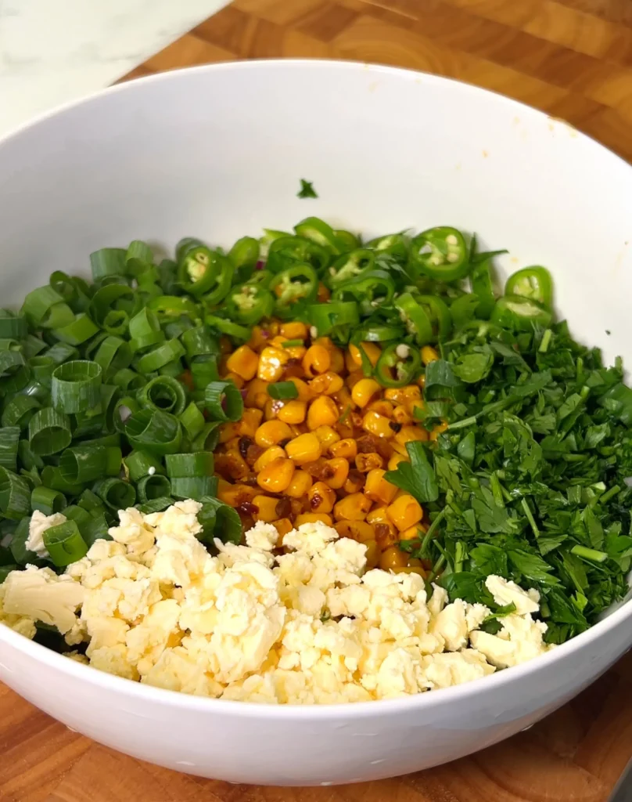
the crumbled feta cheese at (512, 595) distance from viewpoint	321 mm
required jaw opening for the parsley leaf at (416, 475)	14 mm
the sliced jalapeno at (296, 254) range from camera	408 mm
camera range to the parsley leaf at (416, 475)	362 mm
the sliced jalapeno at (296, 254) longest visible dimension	21 mm
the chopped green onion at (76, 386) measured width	16 mm
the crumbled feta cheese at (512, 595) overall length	16 mm
